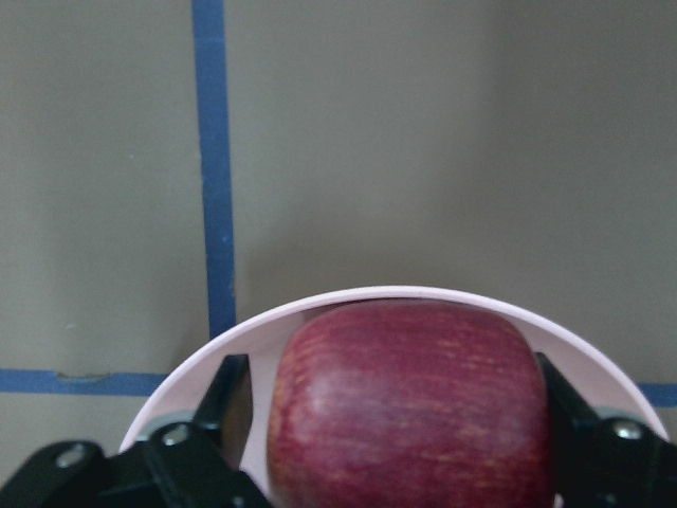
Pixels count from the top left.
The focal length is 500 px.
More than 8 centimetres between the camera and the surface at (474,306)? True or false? true
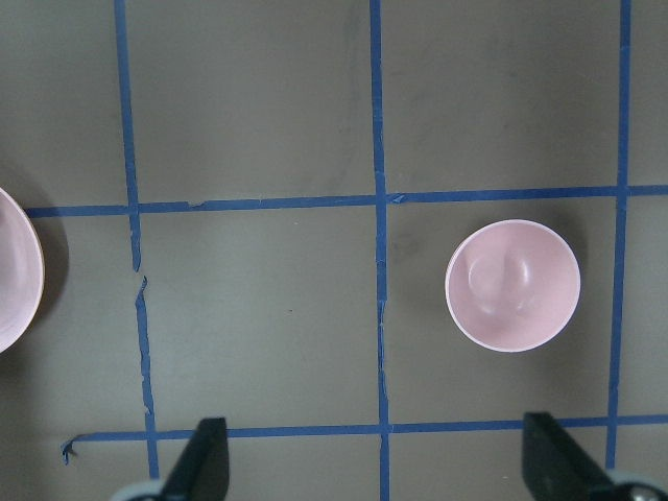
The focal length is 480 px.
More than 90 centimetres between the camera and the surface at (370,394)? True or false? false
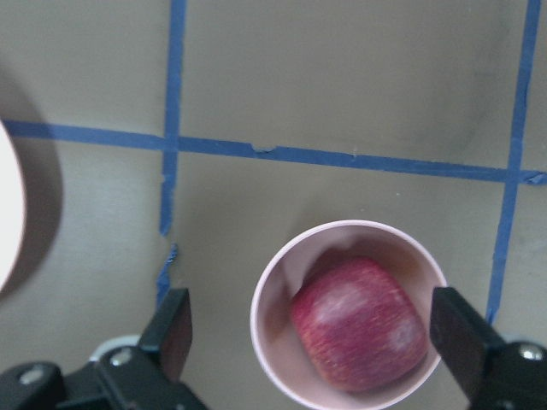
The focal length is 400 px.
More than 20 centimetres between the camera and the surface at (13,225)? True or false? true
